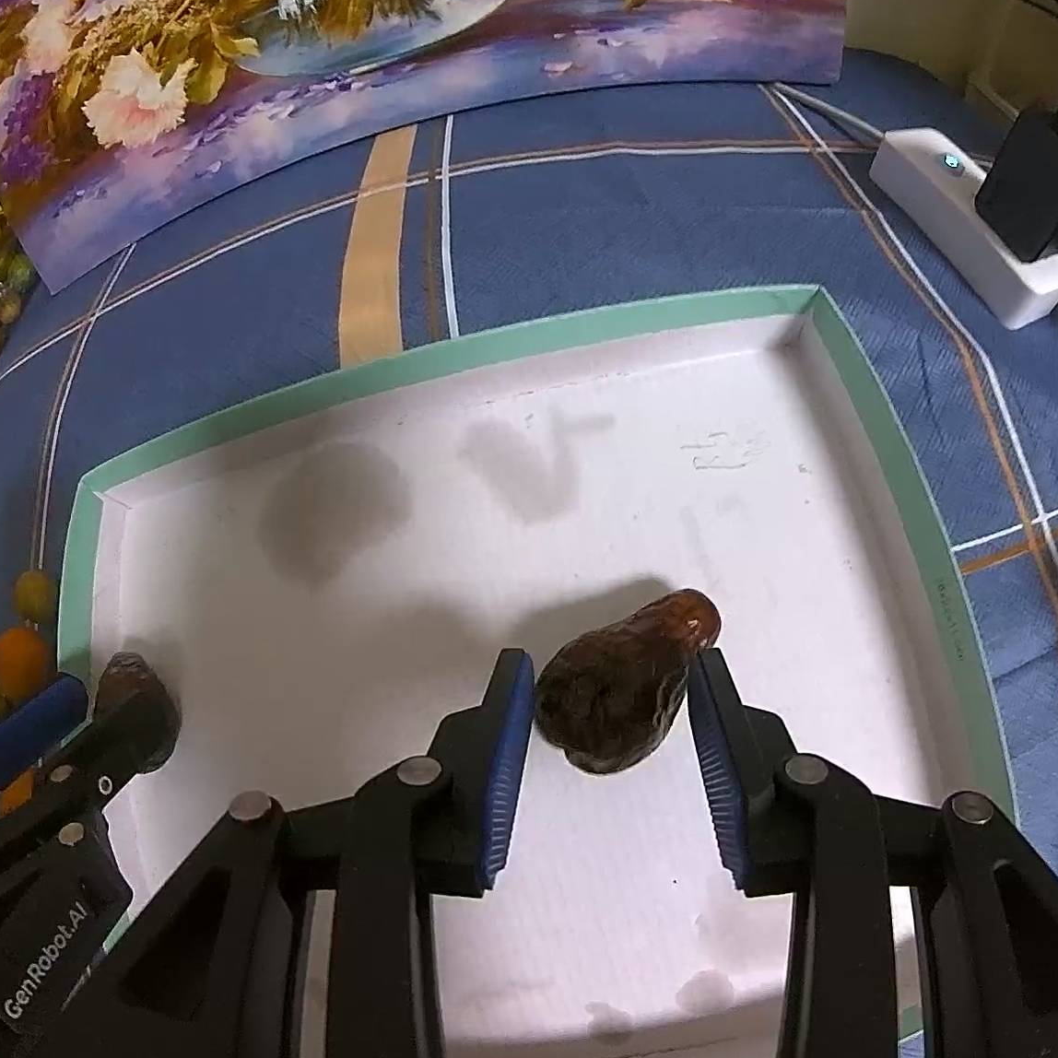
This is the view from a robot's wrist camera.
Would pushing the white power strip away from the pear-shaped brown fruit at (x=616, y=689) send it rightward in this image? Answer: Yes.
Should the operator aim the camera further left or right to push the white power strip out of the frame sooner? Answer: Left.
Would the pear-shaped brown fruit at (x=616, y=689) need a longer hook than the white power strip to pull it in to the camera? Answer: No.
